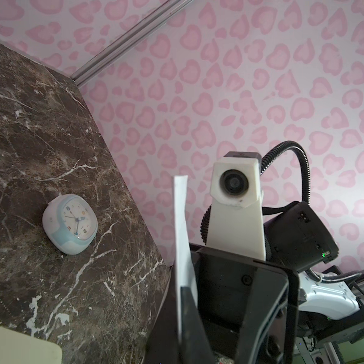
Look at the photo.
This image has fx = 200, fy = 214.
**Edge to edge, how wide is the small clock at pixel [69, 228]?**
9.6 cm.

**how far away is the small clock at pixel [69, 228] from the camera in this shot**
35.1 cm.

